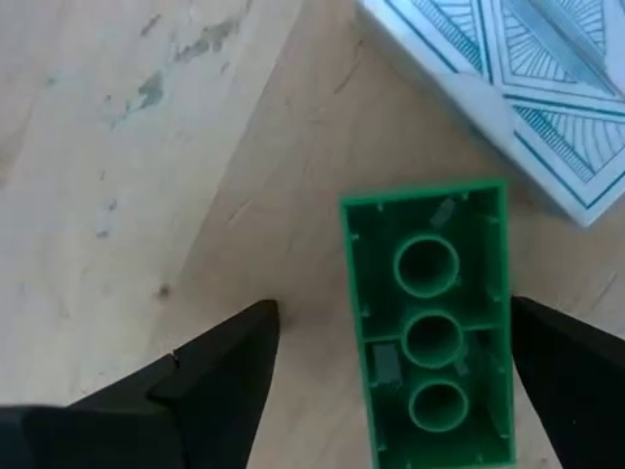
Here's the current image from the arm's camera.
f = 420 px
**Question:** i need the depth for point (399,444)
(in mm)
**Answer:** 94 millimetres

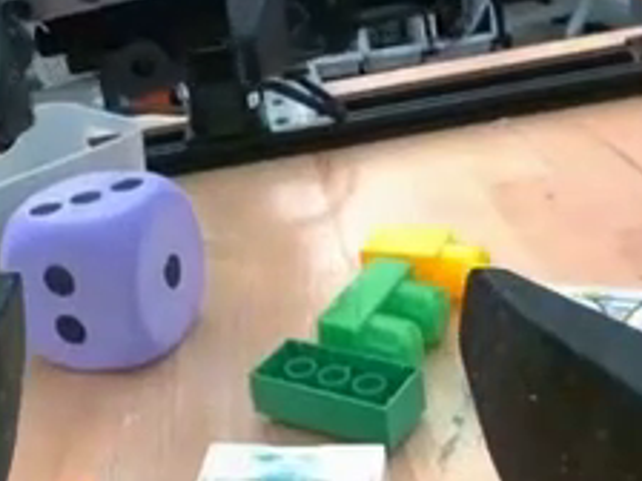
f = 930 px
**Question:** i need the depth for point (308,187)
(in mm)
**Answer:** 647 millimetres

